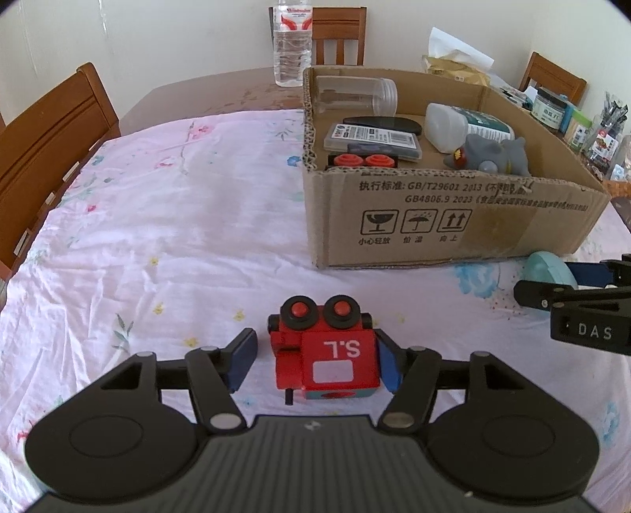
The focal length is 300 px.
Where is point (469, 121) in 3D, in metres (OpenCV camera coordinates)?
(0.146, -0.133, 0.220)

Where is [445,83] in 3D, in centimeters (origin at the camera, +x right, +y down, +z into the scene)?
(17.0, -23.2, 29.3)

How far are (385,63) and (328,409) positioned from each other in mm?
1347

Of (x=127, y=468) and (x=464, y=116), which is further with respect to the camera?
(x=464, y=116)

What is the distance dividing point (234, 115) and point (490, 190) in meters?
0.32

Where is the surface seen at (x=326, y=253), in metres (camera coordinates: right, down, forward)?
(0.009, -0.007, 0.176)

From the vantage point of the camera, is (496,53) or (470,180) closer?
(470,180)

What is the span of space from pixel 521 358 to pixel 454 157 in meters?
0.16

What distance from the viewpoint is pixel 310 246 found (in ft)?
0.59

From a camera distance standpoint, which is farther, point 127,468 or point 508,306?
point 508,306

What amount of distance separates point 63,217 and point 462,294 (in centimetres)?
37.9

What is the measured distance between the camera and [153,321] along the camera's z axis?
16.3cm

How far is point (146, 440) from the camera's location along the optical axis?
47 mm

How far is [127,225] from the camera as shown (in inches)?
8.49

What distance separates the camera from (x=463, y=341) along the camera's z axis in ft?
0.52

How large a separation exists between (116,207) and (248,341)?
21.0 cm

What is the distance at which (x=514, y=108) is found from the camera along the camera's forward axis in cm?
24.7

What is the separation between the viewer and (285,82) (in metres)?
0.42

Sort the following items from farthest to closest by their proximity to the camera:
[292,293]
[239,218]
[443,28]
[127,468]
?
[443,28] > [239,218] > [292,293] > [127,468]

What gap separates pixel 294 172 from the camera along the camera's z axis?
0.845 ft

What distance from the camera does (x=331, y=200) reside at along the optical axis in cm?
14.4

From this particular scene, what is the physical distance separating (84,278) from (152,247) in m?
0.07

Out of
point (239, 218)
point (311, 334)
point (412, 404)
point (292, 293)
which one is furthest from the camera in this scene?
point (239, 218)
